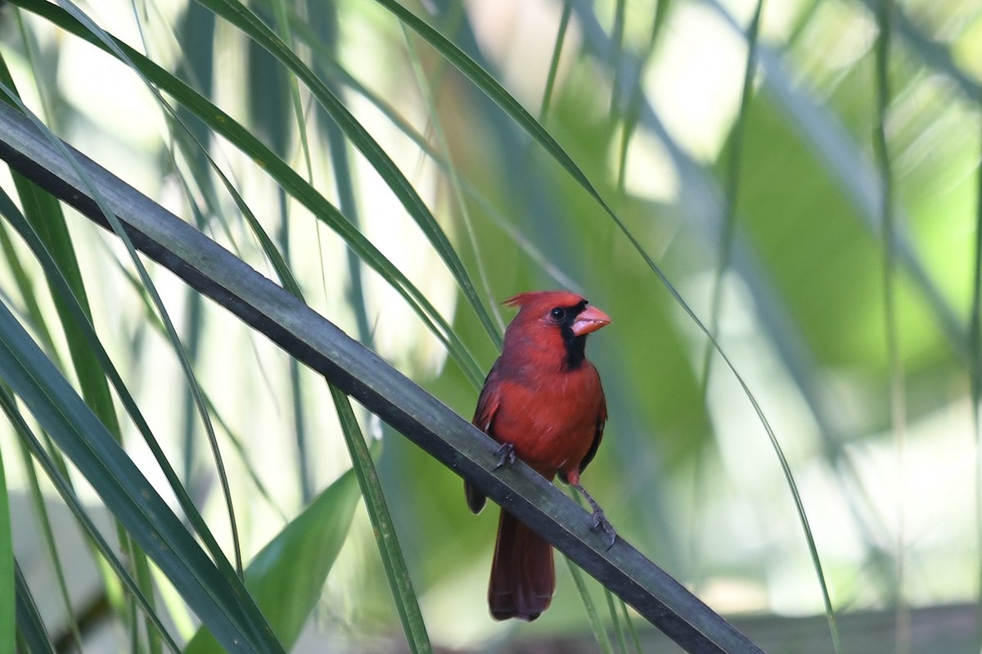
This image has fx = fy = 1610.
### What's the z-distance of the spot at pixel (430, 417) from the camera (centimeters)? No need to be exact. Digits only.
62

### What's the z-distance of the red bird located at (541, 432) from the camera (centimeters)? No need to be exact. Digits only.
96

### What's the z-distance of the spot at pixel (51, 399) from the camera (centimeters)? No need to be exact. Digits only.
56

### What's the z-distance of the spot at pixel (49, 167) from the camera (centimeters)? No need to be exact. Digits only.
59

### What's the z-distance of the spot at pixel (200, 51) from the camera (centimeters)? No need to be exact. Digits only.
81

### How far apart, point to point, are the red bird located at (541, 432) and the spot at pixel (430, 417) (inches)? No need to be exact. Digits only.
14

